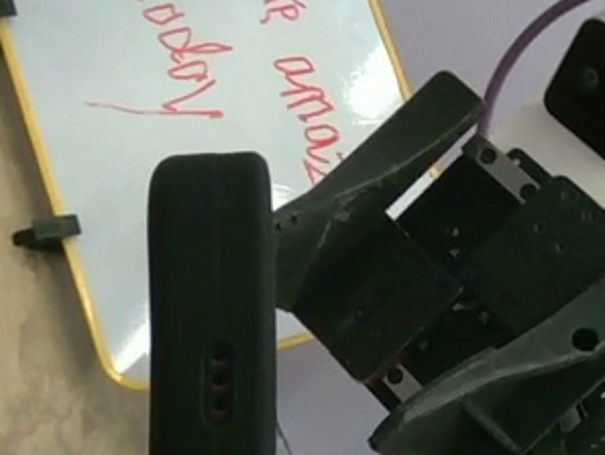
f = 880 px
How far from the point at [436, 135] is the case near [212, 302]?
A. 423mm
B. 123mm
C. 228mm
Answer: C.
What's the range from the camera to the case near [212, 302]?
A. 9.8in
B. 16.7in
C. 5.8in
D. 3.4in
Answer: D.
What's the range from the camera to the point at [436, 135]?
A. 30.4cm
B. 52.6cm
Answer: A.
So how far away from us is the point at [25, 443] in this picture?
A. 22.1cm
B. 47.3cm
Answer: B.
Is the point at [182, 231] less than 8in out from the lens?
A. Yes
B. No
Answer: A.
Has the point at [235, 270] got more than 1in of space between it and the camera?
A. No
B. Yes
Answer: B.
